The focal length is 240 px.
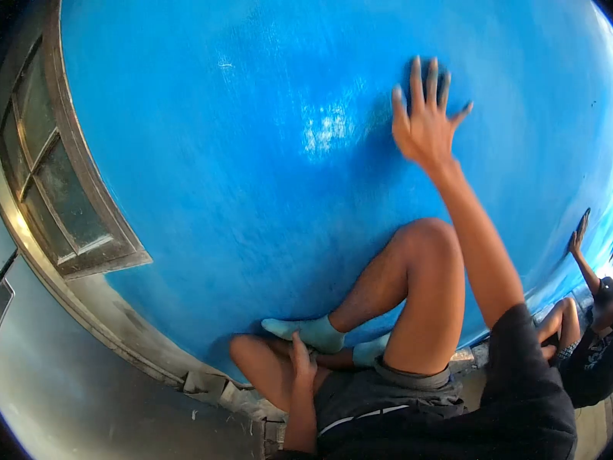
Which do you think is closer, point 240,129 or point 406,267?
point 240,129

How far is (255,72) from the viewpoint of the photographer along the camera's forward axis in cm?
28.1

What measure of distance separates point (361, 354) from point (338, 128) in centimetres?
53.8

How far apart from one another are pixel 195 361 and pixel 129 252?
70.0 cm

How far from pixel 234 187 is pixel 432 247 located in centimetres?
34.8

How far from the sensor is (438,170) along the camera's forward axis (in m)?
0.28

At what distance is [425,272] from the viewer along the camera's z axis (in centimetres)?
34.5

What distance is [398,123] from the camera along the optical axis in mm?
290

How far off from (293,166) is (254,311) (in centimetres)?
42.3

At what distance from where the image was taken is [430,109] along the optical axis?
0.28m

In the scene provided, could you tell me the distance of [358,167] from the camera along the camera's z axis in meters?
0.37

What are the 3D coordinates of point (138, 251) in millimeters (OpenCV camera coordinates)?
(-443, 56, 502)

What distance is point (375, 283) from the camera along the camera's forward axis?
1.501 ft

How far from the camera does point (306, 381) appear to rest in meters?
0.46

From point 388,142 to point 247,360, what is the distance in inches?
25.26

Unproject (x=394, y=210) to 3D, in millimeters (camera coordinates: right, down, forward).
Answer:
(164, -37, 420)

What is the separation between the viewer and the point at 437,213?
41.1cm

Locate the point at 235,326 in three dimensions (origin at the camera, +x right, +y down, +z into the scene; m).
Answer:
(-0.226, 0.300, 0.672)

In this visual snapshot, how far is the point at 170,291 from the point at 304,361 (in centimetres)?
42.7
